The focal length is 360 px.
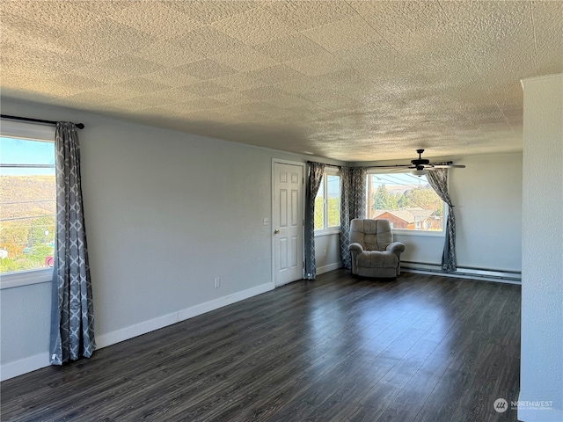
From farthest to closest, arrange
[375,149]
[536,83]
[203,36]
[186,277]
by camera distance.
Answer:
[375,149] > [186,277] > [536,83] > [203,36]

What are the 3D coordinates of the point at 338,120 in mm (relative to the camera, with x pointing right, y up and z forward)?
(579, 920, 3654)

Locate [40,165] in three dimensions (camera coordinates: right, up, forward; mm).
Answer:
(-2158, 406, 3211)

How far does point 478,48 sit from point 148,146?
10.9 feet

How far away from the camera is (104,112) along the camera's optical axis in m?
3.37

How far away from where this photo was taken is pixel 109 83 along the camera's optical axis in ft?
8.24

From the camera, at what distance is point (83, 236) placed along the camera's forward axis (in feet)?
10.9

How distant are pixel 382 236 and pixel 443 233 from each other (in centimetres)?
119

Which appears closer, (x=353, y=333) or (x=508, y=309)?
(x=353, y=333)

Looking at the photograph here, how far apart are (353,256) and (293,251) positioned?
1.21 meters

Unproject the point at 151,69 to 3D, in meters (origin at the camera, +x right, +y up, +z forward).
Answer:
(-0.80, 0.88, 2.21)

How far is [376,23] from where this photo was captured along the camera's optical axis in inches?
64.4

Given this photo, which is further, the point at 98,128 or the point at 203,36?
the point at 98,128

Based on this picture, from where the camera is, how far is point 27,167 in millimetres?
3133

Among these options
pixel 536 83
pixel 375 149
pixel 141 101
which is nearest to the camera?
pixel 536 83

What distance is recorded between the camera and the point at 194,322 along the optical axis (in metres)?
4.36

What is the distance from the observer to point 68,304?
3.26 metres

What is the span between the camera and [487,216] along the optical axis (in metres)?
6.62

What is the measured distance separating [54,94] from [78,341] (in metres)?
2.18

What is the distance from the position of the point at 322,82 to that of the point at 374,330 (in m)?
2.90

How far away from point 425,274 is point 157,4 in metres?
6.75

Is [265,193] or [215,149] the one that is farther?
[265,193]

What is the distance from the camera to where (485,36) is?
1771 millimetres
